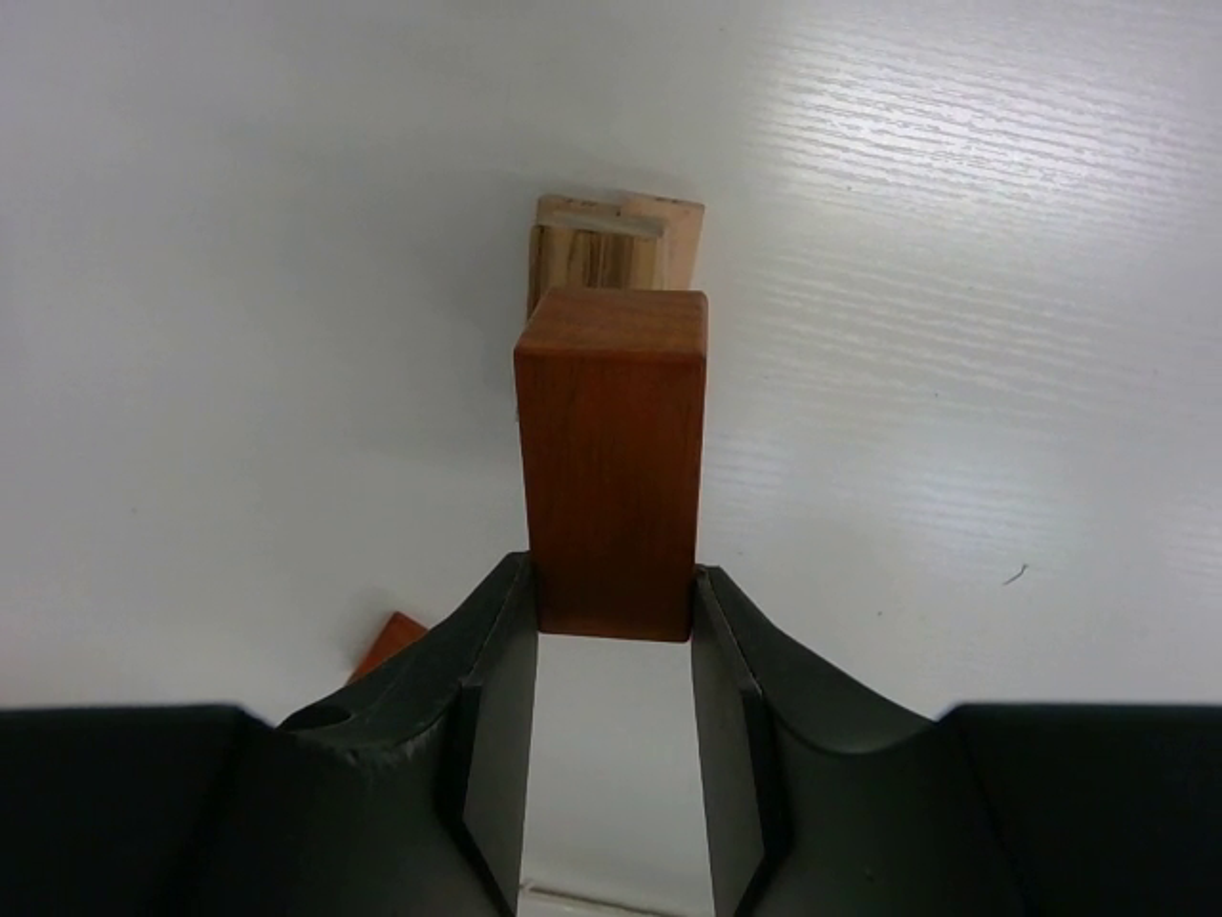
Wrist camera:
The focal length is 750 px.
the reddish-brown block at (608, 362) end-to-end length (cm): 6.4
